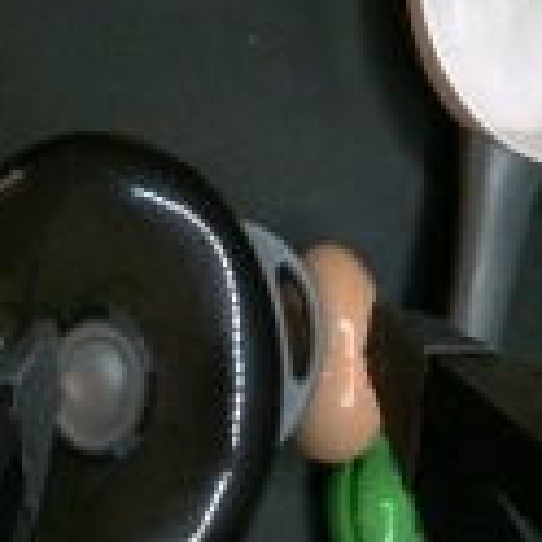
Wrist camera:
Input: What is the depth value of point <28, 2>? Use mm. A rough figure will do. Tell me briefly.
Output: Point <28, 2> sits 261 millimeters from the camera.
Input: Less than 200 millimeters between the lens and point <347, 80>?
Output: Nope.
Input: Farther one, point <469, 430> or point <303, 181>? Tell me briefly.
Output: Of the two, point <469, 430> and point <303, 181>, the farther is point <303, 181>.
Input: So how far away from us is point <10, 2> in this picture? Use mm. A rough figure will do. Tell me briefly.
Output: Along the camera's viewing axis, point <10, 2> is 260 millimeters out.
